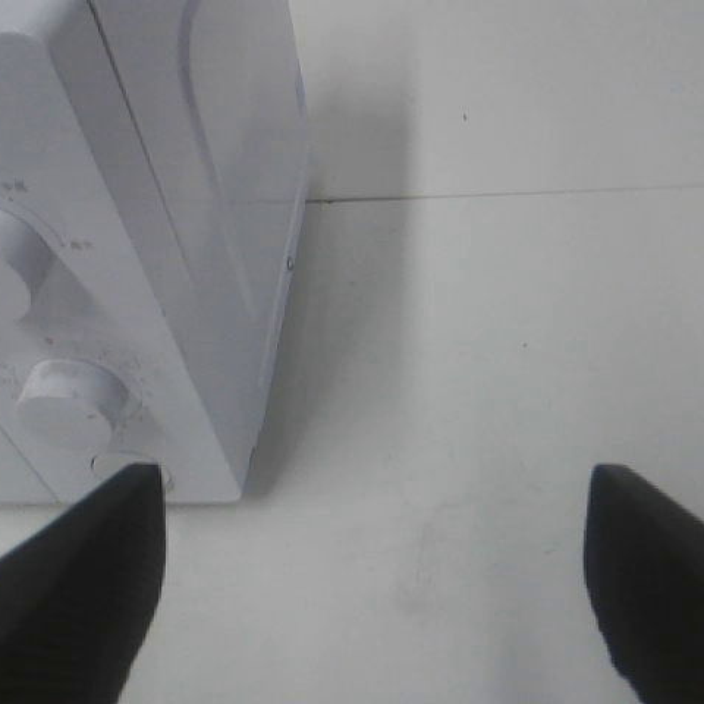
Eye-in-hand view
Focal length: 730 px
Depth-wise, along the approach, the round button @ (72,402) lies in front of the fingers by 15 centimeters.
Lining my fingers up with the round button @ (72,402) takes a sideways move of 11 centimeters to the left.
